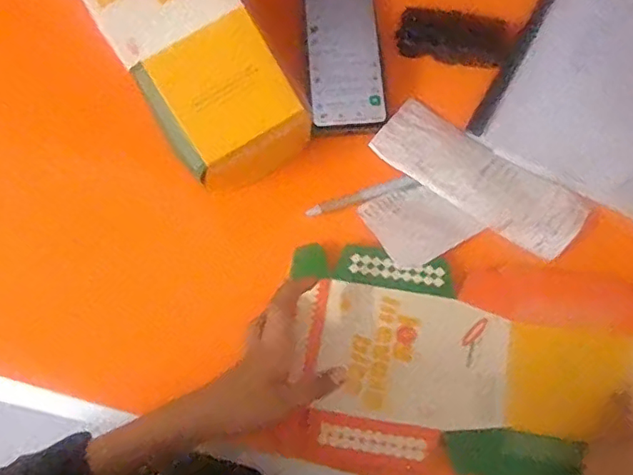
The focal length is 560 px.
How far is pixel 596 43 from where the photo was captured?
539 millimetres

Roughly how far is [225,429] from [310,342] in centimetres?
9.2

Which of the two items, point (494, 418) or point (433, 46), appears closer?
point (494, 418)

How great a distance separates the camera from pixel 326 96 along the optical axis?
1.783 feet

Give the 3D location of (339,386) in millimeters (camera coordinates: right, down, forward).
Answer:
(18, 119, 447)

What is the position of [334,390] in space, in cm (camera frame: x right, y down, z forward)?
(1.4, 12.2, 44.6)

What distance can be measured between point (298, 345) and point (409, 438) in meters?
0.114

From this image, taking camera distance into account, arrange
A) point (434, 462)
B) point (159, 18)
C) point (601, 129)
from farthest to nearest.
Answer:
point (601, 129), point (159, 18), point (434, 462)

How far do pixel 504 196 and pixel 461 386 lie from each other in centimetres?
17.2

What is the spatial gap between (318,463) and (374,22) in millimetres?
411

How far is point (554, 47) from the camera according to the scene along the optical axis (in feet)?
1.790

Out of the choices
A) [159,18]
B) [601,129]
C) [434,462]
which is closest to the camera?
[434,462]

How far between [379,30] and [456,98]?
0.337 feet

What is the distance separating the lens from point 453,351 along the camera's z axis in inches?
17.97

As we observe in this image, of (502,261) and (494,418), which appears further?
(502,261)

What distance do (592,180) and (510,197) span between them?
0.264 feet

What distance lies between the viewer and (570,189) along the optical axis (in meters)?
0.497

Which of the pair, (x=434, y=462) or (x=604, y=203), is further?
(x=604, y=203)

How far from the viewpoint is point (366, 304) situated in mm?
468

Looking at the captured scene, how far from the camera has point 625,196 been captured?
505 mm

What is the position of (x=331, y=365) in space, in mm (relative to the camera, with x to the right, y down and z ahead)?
(13, 103, 451)

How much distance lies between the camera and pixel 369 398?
0.445m

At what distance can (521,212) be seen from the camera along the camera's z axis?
19.03 inches
